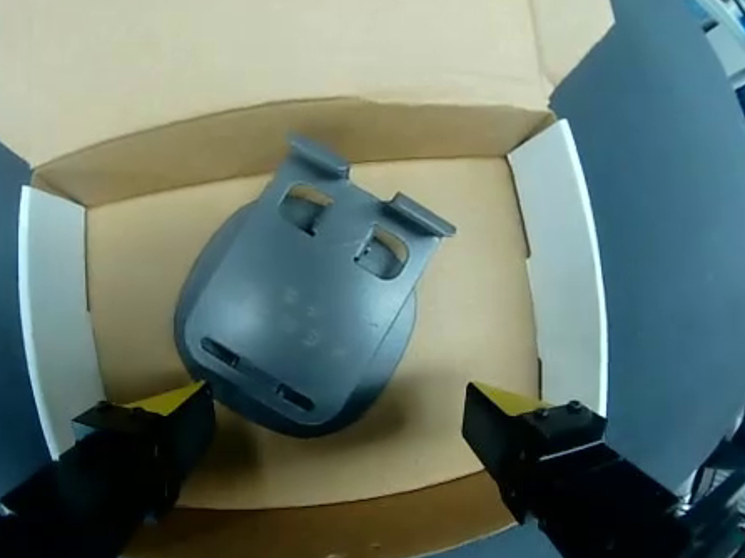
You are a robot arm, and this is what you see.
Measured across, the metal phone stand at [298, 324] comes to 3.3 inches.
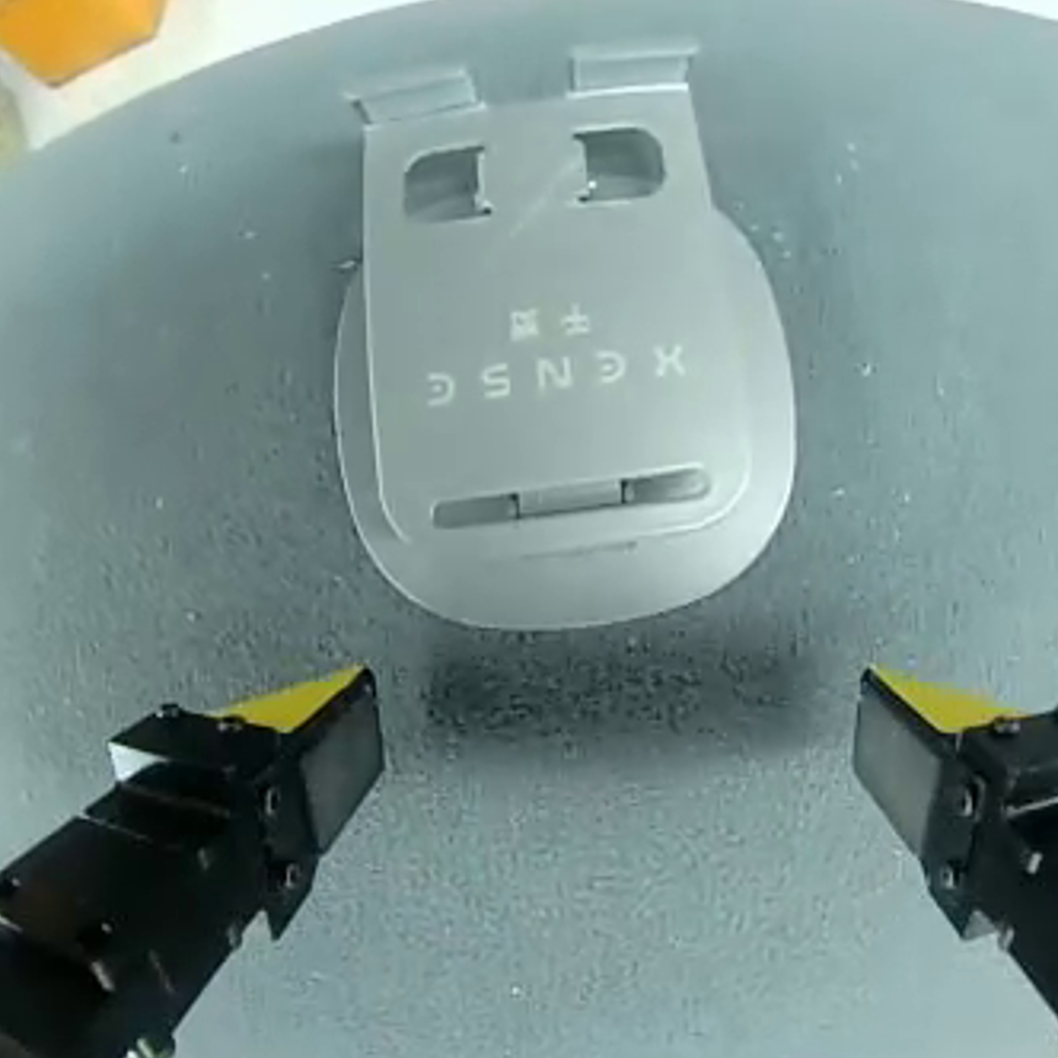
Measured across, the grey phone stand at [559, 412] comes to 3.4 inches.
